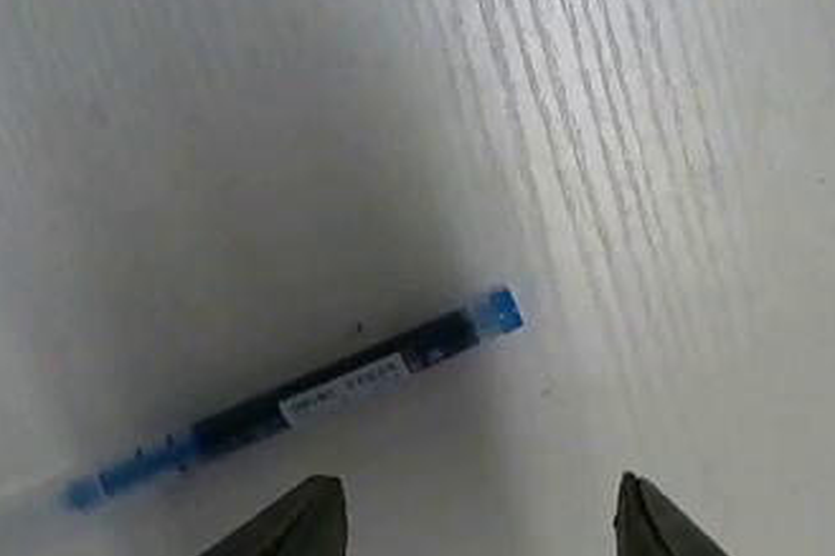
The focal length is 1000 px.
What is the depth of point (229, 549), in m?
0.112
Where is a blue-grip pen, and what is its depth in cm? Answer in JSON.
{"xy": [252, 422], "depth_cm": 22.6}
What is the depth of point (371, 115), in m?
0.213
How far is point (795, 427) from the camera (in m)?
0.245
